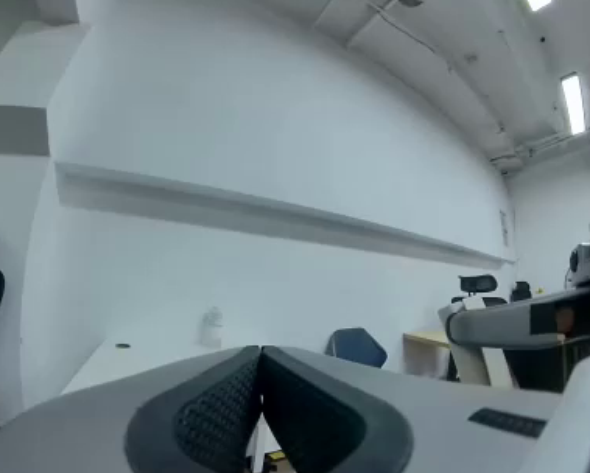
Checking pixel (x=340, y=103) against pixel (x=399, y=299), the farther from the camera turns out to be pixel (x=399, y=299).
The vector from pixel (x=388, y=297) to pixel (x=224, y=28) has a length of 190 centimetres.
How much farther pixel (x=224, y=28) is than pixel (x=120, y=80) from the camera: 31 centimetres.
By my estimate, pixel (x=388, y=297) is 149 centimetres from the camera.
Of pixel (x=358, y=101) and pixel (x=315, y=213), the one sitting further away is pixel (x=358, y=101).
The Euclidean distance from pixel (x=399, y=299) to pixel (x=358, y=101) measures 136 centimetres.
